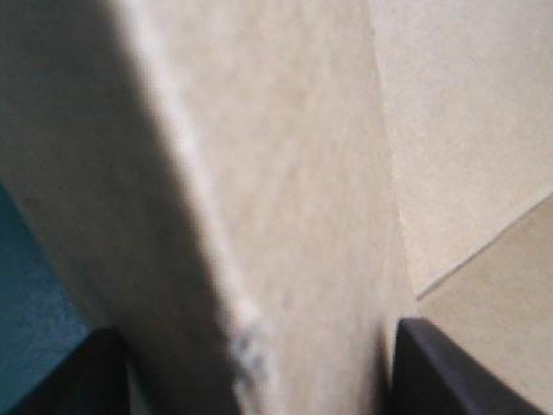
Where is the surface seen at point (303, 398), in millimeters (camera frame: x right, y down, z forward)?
(4, 26, 90)

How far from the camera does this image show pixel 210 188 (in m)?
0.070

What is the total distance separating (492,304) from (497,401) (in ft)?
0.523

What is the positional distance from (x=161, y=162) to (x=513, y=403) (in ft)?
0.186

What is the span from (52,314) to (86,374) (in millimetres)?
162

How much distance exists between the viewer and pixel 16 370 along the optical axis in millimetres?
244

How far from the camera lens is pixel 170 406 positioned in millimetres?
110

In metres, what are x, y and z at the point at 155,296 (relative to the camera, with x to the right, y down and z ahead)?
(-0.016, 0.012, 0.087)

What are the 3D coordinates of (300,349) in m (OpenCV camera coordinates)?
(0.003, 0.019, 0.089)

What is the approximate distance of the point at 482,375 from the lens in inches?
3.76

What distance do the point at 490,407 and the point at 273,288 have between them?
0.107ft

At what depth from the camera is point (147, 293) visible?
89 millimetres

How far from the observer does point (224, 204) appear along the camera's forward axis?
2.84 inches

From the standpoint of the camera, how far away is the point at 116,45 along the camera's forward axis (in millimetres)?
62

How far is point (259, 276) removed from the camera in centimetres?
7.9

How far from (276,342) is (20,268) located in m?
0.182

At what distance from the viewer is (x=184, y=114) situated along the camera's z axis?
0.066 meters
